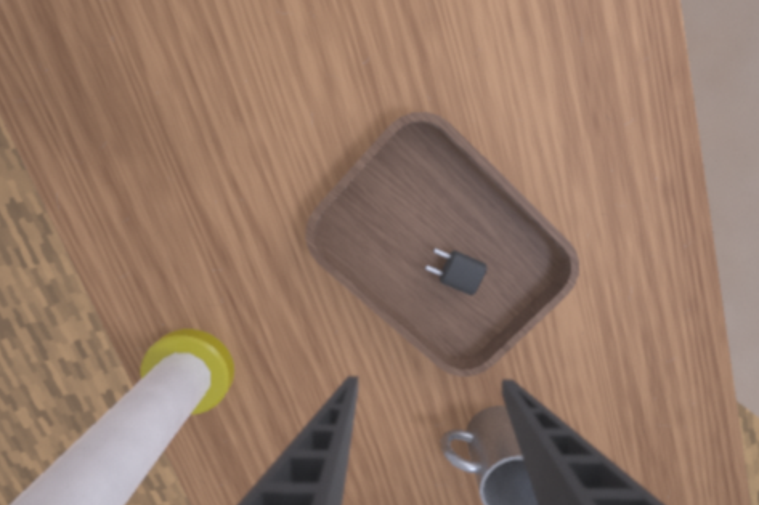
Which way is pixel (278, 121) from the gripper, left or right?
left
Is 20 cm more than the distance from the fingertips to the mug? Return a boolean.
False
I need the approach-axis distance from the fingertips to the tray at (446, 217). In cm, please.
31.1
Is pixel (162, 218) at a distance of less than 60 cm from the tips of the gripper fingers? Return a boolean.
True
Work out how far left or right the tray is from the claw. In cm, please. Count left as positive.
-3.8
